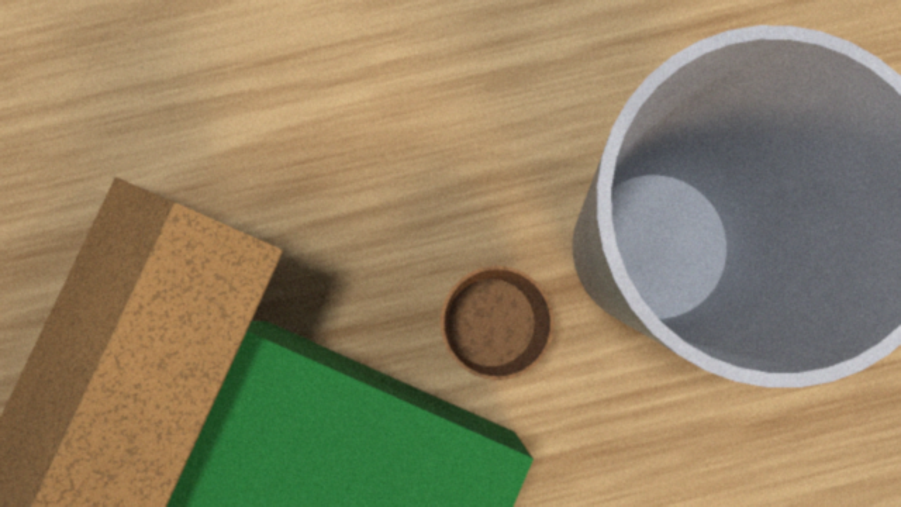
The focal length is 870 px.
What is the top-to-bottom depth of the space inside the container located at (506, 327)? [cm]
3.4 cm.
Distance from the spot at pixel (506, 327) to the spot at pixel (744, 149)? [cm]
9.5 cm.
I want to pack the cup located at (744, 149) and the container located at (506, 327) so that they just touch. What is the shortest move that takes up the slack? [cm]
1.3 cm.
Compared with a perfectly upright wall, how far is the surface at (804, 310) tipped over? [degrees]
6°.
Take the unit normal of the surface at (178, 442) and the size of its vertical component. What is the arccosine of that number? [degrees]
32°.
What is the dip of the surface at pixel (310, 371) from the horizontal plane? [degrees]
1°.
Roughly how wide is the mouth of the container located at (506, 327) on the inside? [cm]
3.2 cm.
